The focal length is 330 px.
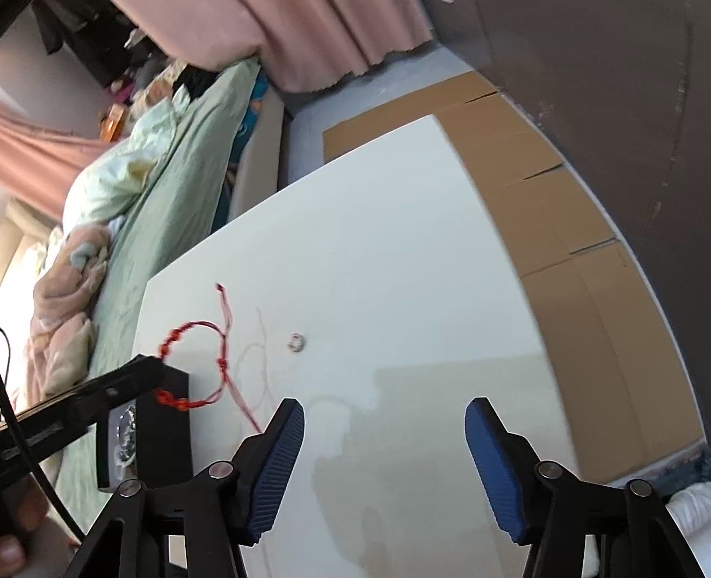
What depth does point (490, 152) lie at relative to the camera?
796 mm

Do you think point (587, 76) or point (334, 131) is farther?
point (334, 131)

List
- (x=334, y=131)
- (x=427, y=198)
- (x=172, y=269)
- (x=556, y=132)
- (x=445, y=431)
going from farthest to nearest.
(x=334, y=131) > (x=556, y=132) > (x=172, y=269) > (x=427, y=198) > (x=445, y=431)

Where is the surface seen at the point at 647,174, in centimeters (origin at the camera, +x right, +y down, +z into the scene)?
(46.6, -20.6, 36.0)

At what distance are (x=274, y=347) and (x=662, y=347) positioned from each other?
2.066 feet

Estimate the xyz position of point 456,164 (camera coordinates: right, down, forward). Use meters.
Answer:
(0.073, -0.095, 0.229)

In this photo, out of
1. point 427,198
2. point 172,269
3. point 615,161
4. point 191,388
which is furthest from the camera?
point 615,161

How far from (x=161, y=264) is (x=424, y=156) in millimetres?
446

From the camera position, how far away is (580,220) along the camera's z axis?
587 mm

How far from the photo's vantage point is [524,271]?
1.988 feet

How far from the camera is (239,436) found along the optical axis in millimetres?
215

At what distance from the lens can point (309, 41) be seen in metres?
1.165

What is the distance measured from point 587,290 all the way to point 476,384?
53.1 cm

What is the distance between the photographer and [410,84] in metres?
1.183

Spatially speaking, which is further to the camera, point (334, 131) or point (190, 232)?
point (334, 131)

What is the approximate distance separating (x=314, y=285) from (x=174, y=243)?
413 mm

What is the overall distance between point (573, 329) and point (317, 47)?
1.482m

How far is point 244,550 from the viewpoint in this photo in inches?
6.58

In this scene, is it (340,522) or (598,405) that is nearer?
(340,522)

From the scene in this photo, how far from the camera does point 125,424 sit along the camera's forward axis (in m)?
0.253

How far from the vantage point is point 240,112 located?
0.935 meters

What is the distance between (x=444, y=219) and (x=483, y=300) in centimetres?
6.6

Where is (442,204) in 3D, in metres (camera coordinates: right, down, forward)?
(0.058, -0.058, 0.217)
